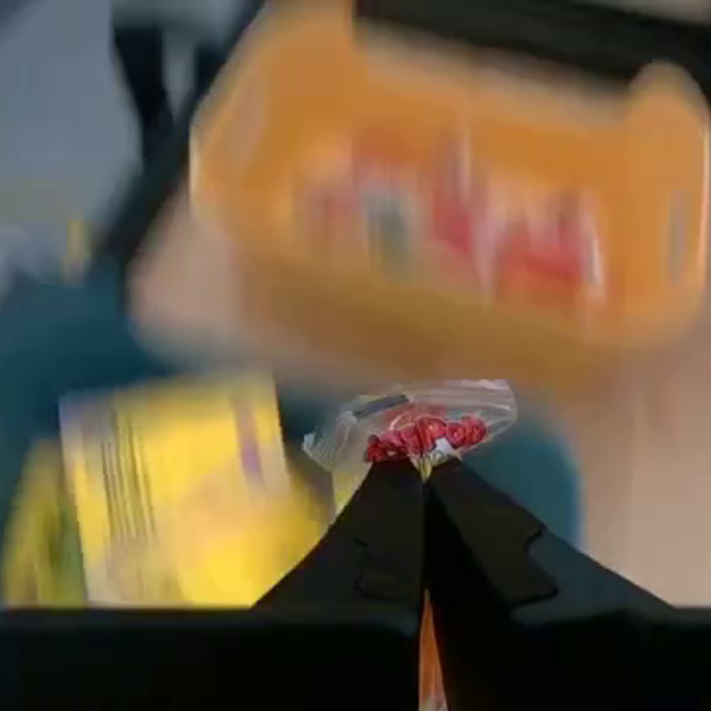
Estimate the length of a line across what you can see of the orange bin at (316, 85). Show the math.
Physical size: about 20.2 cm
Edge pixels: (192, 147), (706, 247)
Apparent size = sqrt((706 - 192)^2 + (247 - 147)^2) = 524 px
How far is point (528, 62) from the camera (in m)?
0.40
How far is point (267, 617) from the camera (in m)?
0.04
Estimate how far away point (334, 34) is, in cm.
31.6
